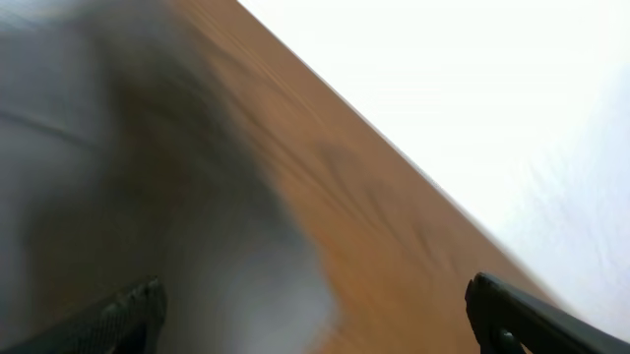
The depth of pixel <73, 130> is 24 centimeters.
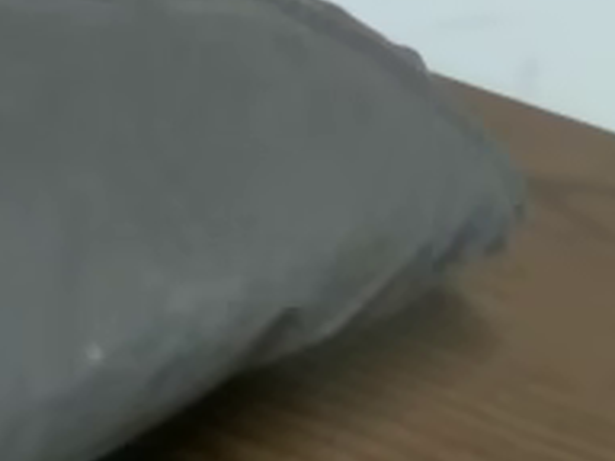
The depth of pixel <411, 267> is 29 centimeters.
